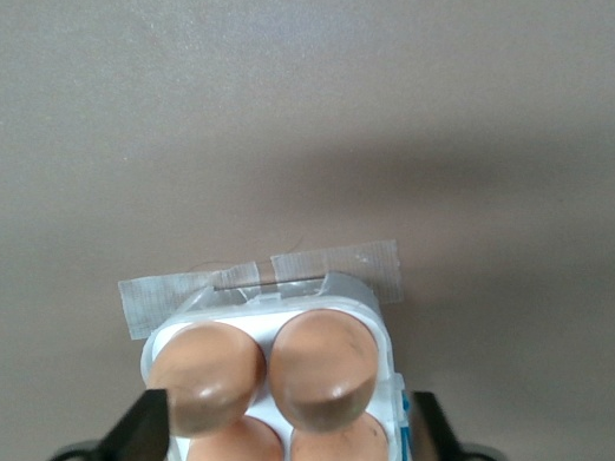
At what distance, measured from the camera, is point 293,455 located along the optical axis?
0.548 ft

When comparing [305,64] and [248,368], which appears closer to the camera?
[248,368]

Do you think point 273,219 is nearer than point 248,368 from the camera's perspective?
No

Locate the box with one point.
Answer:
(359, 292)

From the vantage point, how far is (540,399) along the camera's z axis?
21.8 cm

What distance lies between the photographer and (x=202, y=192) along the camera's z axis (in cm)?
20.4

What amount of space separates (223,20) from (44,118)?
89 millimetres

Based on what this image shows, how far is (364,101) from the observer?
0.189m

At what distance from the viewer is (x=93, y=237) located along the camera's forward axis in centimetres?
21.4

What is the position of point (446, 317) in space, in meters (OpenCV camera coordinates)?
(0.065, 0.041, 0.211)

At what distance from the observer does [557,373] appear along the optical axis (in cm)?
21.4

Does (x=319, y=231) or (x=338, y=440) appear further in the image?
(x=319, y=231)

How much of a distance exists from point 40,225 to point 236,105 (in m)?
0.108

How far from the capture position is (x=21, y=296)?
224 mm

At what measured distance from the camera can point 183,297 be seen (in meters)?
0.218

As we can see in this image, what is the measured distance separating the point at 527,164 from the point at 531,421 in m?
0.130

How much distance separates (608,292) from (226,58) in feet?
0.650

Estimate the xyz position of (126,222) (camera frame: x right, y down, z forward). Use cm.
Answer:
(-8.2, -0.4, 21.0)

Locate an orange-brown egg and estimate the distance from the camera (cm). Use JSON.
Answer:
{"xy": [319, 368], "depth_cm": 15.0}
